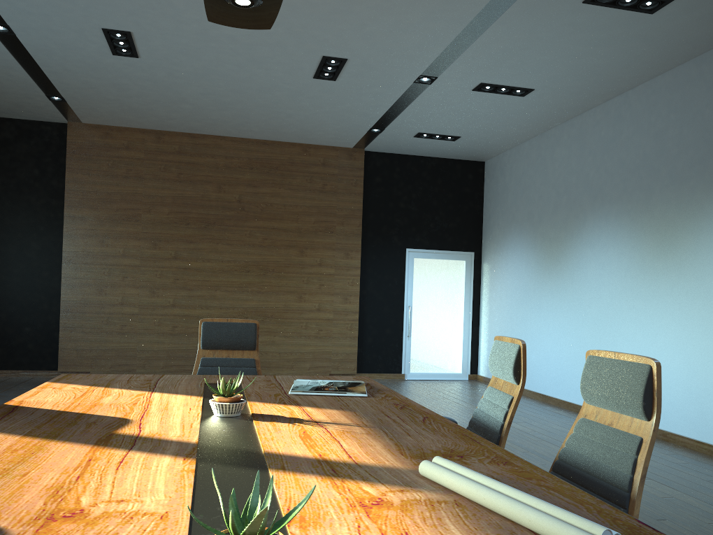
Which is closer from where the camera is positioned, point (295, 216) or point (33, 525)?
point (33, 525)

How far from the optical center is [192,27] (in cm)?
577

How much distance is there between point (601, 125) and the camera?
7.43m

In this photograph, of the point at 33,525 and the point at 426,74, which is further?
the point at 426,74

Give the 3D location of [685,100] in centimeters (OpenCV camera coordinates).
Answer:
(320, -162, 612)

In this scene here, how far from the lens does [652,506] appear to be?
3.97 metres

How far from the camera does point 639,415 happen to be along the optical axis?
201cm

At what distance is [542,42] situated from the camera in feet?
19.1

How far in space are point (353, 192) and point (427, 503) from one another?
8.71 m

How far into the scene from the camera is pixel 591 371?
2286 mm

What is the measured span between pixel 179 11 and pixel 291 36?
1007 millimetres

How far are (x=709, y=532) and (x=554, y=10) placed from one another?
4033 millimetres

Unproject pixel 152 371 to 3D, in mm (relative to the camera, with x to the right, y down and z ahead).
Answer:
(-3035, 1552, 9159)

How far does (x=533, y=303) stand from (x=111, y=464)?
7.74 meters

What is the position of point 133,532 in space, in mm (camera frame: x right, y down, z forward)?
(-443, 525, 1204)

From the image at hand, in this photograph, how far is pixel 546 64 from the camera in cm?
633

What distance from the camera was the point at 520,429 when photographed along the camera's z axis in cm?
637

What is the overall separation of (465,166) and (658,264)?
471 cm

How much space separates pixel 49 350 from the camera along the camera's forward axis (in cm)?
895

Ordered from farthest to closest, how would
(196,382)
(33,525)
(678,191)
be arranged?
(678,191) > (196,382) > (33,525)

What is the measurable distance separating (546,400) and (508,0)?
5172 millimetres

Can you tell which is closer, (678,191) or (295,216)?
(678,191)

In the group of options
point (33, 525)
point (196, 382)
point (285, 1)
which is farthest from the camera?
point (285, 1)
